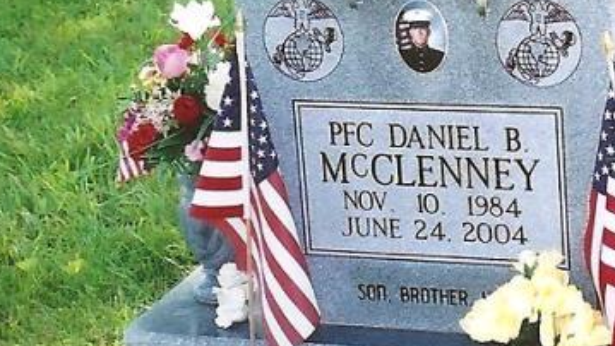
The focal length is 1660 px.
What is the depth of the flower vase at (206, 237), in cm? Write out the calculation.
Opposite edges: (185, 172), (212, 306)
Physical span ≈ 39.0 cm
Span in the image = sqrt((212 - 185)^2 + (306 - 172)^2) = 137 px
Distance = focal length * physical span / span in the image = 1660 * 39.0 / 137 = 472.6 cm
